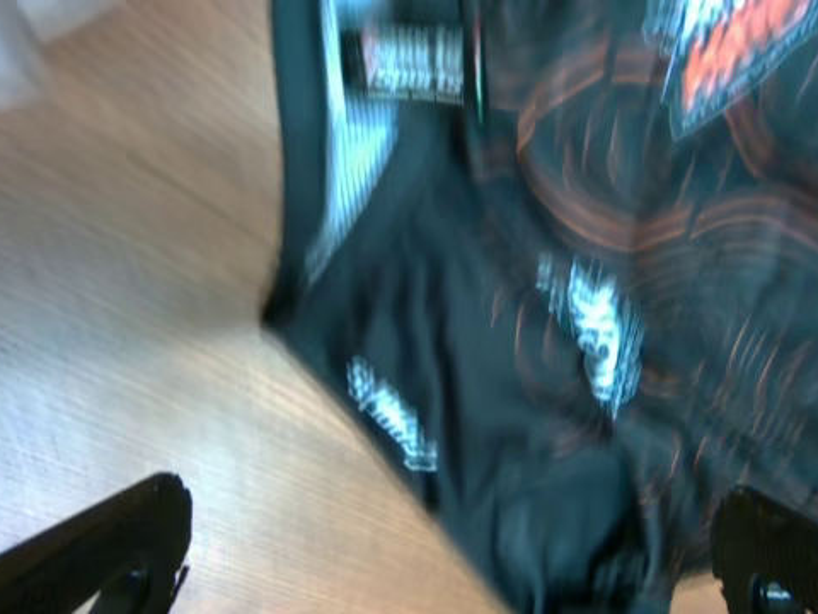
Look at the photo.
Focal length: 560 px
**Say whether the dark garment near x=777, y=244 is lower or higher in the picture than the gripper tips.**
higher

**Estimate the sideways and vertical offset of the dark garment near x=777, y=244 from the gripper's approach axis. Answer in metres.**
0.170 m to the right; 0.025 m down

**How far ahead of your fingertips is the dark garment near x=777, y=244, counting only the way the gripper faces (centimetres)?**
20.3 cm

